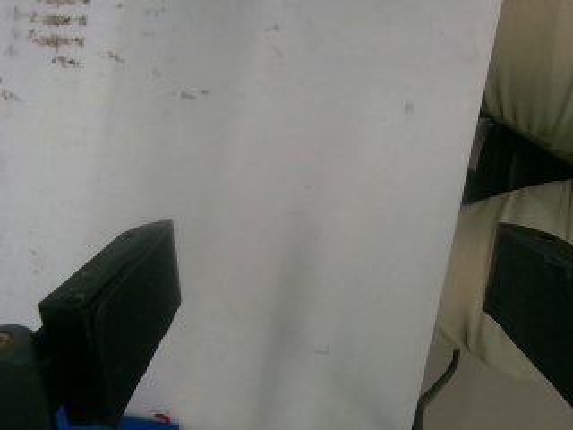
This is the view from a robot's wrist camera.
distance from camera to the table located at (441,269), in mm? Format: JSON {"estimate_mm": 221}
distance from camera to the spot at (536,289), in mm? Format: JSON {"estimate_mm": 77}
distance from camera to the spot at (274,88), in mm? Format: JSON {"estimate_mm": 214}
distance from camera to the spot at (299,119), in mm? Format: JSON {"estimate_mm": 215}
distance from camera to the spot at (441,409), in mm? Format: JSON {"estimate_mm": 637}
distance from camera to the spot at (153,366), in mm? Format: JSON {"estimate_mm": 226}
